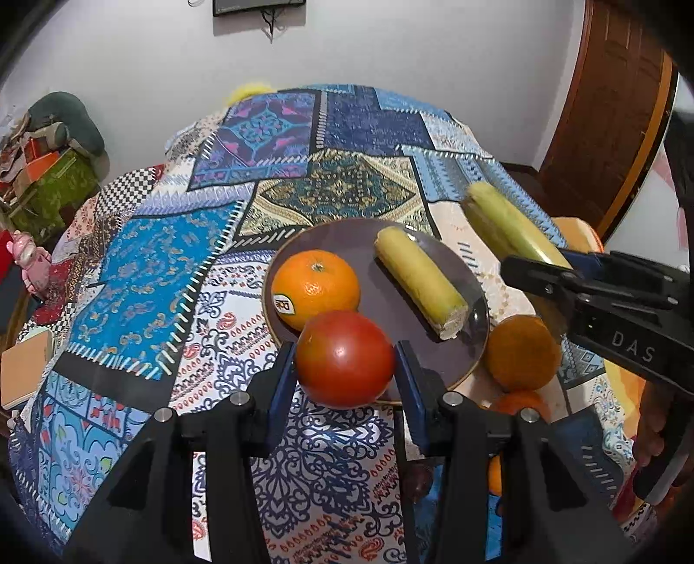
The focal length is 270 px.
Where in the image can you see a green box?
(65, 182)

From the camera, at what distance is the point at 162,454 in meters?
0.046

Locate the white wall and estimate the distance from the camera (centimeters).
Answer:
(391,52), 95.7 centimeters

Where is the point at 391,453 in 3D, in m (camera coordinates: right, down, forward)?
(0.028, 0.111, 0.144)

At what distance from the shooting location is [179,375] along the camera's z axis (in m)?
0.166

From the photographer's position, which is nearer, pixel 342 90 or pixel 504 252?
pixel 504 252

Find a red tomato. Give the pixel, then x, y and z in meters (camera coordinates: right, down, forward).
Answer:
(345, 358), at (-0.001, 0.029, 0.097)

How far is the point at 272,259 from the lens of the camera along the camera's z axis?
226 mm

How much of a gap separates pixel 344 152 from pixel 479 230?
11.33 inches

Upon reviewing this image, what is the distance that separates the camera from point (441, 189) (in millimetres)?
356

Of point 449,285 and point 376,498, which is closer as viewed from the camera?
point 376,498

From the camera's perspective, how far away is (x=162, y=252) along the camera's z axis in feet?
0.876

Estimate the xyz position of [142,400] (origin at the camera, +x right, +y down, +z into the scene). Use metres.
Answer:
(-0.157, 0.092, 0.143)

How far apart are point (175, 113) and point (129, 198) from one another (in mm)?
703

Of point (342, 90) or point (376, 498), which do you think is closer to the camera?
point (376, 498)

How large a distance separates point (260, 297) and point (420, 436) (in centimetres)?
18.1

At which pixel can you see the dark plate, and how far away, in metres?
(456, 365), 0.184 metres

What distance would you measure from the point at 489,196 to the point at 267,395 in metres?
0.164

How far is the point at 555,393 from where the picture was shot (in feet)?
0.560

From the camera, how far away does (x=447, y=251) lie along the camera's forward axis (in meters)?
0.262

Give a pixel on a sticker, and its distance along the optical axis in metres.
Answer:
(284, 303), 0.171 metres

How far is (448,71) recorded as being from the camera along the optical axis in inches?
42.12
